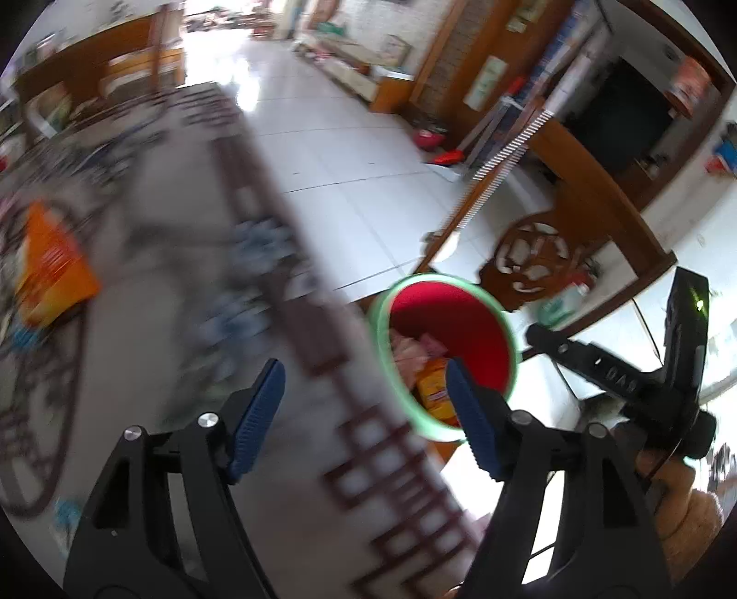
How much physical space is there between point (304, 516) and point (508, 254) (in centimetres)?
56.8

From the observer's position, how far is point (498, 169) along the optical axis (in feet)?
1.52

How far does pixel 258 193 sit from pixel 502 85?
2.07 meters

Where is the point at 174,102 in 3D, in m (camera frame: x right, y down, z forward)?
(-0.362, -0.351, 0.353)

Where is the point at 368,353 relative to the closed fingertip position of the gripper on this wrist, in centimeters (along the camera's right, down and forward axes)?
(0.2, 2.2, 11.5)

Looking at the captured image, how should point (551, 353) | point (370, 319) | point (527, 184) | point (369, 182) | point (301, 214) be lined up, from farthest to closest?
point (527, 184)
point (369, 182)
point (301, 214)
point (370, 319)
point (551, 353)

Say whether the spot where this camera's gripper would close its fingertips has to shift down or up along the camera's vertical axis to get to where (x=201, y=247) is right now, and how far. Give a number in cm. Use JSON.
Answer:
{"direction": "up", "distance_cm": 7.6}

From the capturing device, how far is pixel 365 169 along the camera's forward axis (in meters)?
1.63

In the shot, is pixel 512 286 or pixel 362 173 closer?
pixel 512 286

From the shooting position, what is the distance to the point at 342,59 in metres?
2.12

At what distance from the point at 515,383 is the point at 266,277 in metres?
0.36

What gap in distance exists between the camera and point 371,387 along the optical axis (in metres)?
0.23

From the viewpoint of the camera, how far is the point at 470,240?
1606 mm

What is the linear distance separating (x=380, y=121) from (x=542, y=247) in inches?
81.83

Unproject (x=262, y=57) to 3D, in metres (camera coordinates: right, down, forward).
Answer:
(-1.254, -2.775, 2.383)

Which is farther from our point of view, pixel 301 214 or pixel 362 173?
pixel 362 173

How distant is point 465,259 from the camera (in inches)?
59.30

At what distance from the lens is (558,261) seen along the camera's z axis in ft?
1.54

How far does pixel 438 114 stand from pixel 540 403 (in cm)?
218.5

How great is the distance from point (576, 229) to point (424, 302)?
33.2 centimetres

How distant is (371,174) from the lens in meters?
1.62

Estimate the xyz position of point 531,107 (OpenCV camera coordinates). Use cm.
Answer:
(30.1, -33.1, 37.4)

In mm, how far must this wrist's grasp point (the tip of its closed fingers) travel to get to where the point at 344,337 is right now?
116

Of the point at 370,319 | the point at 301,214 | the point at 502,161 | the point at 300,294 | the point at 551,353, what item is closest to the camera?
the point at 551,353

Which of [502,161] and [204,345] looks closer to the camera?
[204,345]

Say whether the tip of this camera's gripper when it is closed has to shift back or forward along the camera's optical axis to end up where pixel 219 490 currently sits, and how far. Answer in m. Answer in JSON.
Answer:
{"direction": "back", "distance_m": 0.083}

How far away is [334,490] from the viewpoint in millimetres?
176
